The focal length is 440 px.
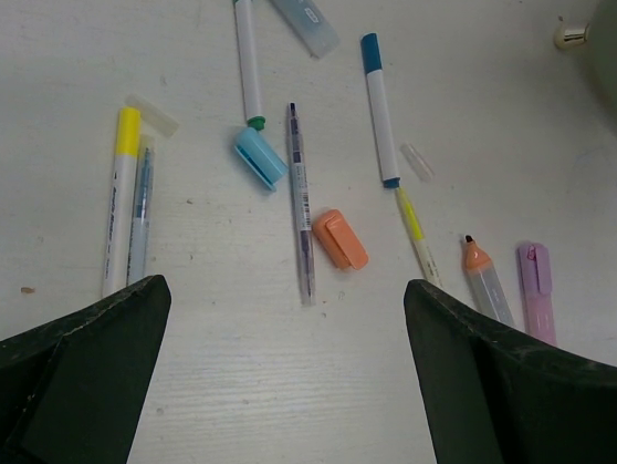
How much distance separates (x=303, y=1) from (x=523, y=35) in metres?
0.239

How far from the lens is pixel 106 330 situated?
104 millimetres

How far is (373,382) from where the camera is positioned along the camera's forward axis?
0.320 metres

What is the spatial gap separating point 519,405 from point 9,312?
10.27 inches

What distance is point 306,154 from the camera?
31.9 cm

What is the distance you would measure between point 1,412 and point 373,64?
334 mm

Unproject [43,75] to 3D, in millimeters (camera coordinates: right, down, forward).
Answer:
(-159, -93, 256)

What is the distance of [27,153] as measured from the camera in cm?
24.8

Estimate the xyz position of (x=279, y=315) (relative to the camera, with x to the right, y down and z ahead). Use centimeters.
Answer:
(-2.0, 5.7, 29.8)

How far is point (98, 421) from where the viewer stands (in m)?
0.099

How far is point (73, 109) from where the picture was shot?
0.260 metres

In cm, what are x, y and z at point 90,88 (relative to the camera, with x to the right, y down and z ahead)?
(-13.5, -8.9, 26.5)

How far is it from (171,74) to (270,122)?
73 millimetres

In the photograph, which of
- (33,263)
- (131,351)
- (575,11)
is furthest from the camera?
(575,11)

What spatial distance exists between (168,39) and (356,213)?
178mm

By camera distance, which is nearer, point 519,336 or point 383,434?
point 519,336

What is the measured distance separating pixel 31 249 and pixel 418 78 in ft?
1.025

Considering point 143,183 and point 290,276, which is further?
point 290,276

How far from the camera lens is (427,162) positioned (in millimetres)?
361

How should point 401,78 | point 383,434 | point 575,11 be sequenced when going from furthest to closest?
1. point 575,11
2. point 401,78
3. point 383,434

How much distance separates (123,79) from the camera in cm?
27.4

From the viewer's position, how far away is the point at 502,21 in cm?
41.4

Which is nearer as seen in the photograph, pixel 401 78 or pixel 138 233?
pixel 138 233
